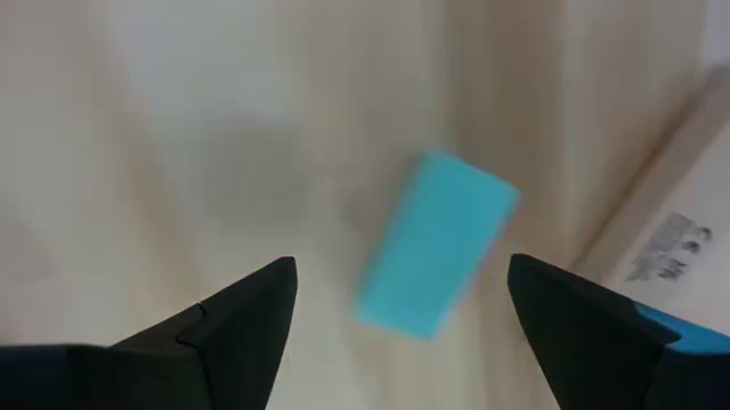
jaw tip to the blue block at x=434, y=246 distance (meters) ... 0.020
